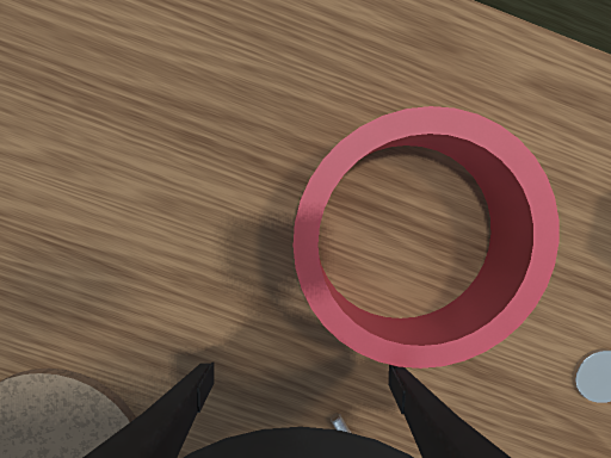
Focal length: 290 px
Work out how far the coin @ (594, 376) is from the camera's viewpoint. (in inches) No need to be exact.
~5 in
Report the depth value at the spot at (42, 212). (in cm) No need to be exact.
~13 cm
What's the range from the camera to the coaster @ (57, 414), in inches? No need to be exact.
~5 in
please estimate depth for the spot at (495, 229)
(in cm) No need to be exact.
~12 cm
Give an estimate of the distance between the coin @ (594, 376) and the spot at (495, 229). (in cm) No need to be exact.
~8 cm
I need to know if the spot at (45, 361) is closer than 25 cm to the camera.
yes
